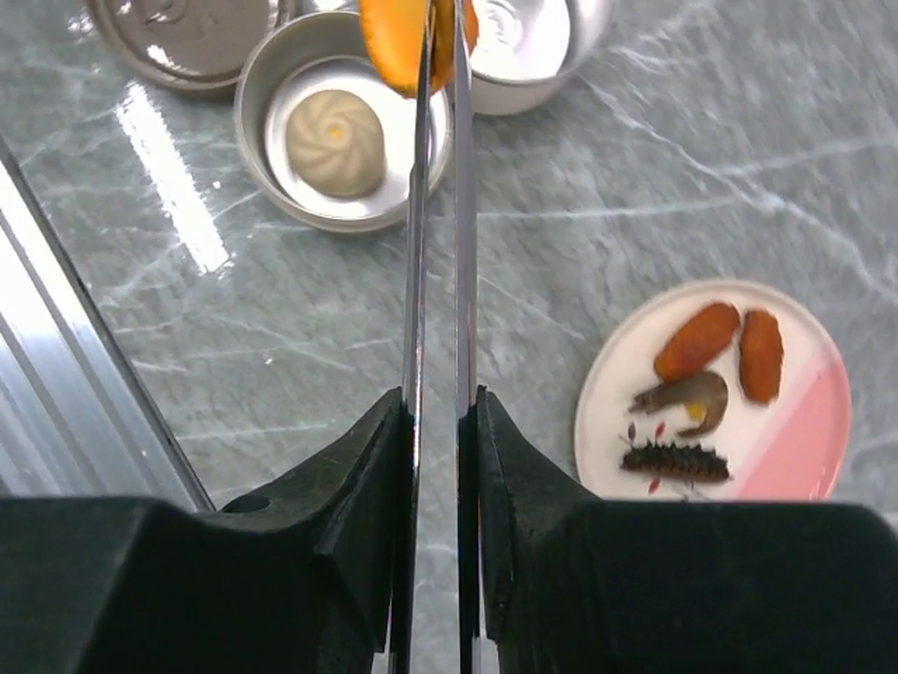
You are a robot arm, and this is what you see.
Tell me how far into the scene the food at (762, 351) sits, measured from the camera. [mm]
about 373mm
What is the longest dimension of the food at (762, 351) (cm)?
about 6cm
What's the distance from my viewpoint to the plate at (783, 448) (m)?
about 0.40m
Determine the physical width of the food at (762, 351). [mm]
about 31mm
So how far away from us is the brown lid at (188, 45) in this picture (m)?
about 0.32m
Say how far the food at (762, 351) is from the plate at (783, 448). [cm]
about 8cm
